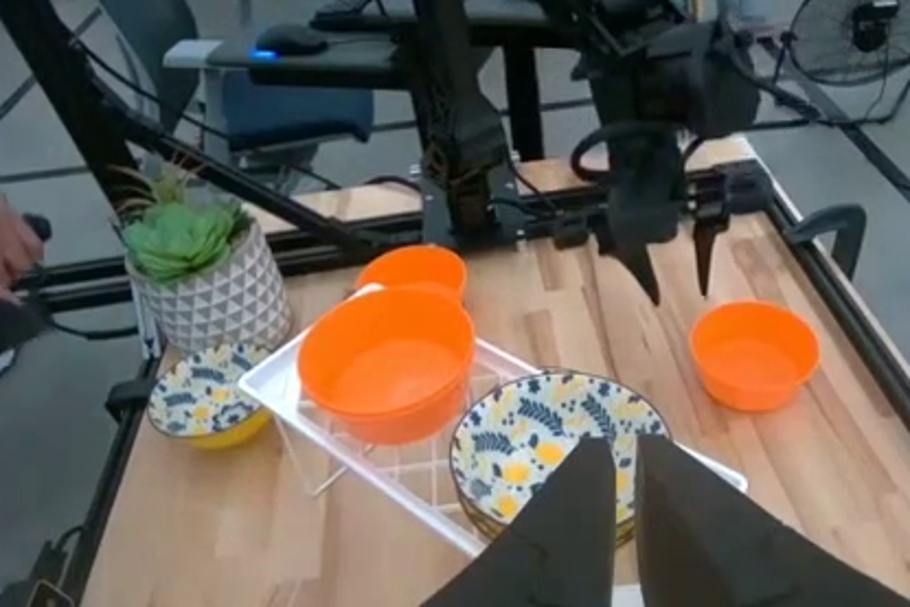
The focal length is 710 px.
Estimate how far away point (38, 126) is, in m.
3.163
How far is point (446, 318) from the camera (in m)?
0.516
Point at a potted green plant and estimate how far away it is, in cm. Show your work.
Pixel: (200, 264)
Opposite edges: (164, 172), (231, 341)
Size in pixels = sqrt((231 - 164)**2 + (341 - 172)**2) = 182 px
Actual size ~ 17.9 cm
Distance = focal length * actual size / size in pixels = 710 * 17.9 / 182 = 69.8 cm
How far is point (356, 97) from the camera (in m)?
1.789
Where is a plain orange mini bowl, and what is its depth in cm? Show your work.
Pixel: (755, 353)
Opposite edges: (694, 356), (819, 356)
Size in pixels = 819 - 694 = 125 px
Actual size ~ 11.7 cm
Distance = focal length * actual size / size in pixels = 710 * 11.7 / 125 = 66.5 cm
